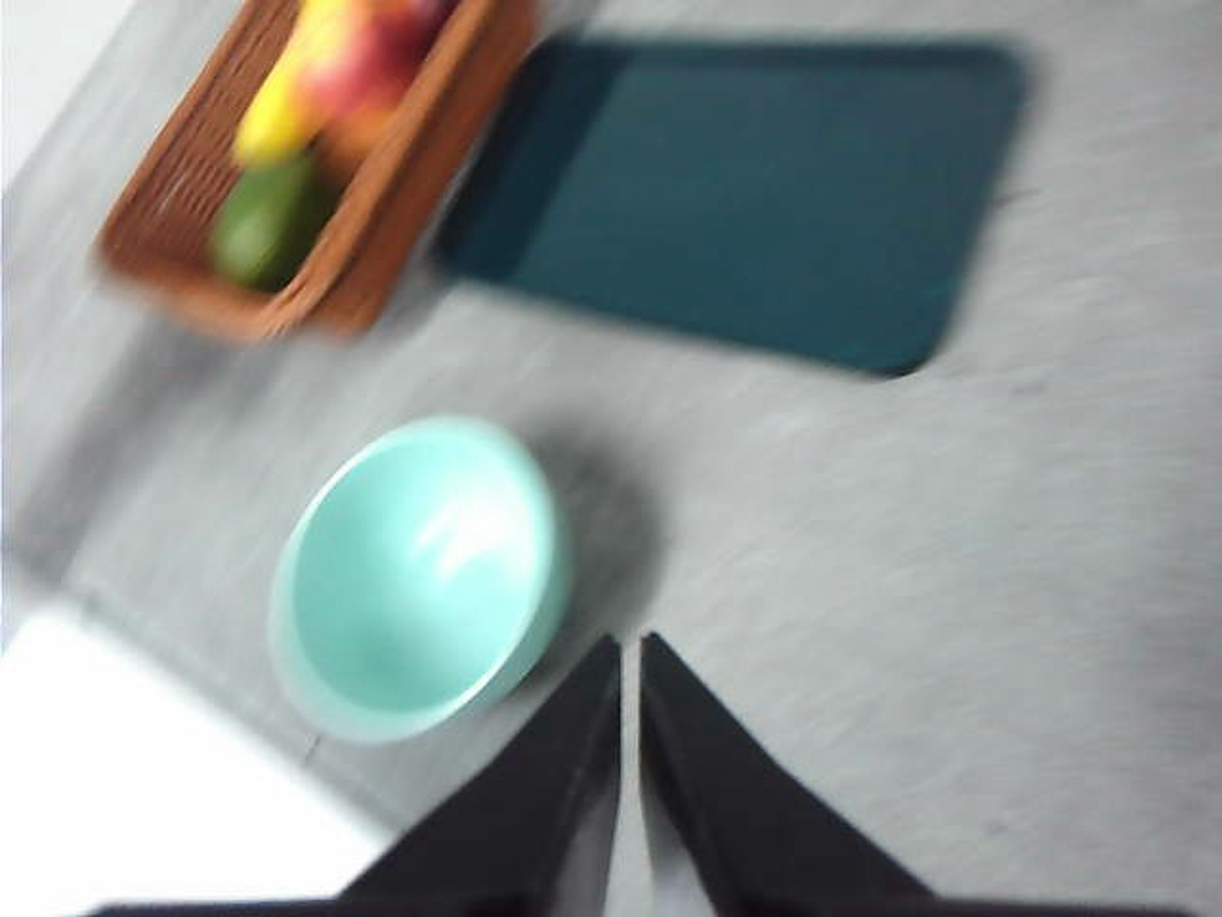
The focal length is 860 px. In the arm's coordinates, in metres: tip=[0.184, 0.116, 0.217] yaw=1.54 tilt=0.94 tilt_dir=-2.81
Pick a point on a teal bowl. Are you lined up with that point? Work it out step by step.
Teal bowl: pixel (417, 575)
Where the gripper would land if lowered straight down: (891, 805)
Error right in the picture ≈ -0.187 m
Error up in the picture ≈ 0.099 m
Picture right, in the arm's axes = (cos(yaw), sin(yaw)) = (cos(1.54), sin(1.54)) = (0.031, 1.000)
Picture up, in the arm's axes = (-sin(yaw), cos(yaw)) = (-1.000, 0.031)
Move = error right × picture right + error up × picture up = -0.187 × (0.031, 1.000) + 0.099 × (-1.000, 0.031) = (-0.105, -0.184) m
New position = tip + move = (0.184, 0.116) + (-0.105, -0.184) = (0.079, -0.068) m
Distance to move = √((-0.105)² + (-0.184)²) = 0.212 m
Lined up (within 0.02 m)? 0.212 ≥ 0.02, so no
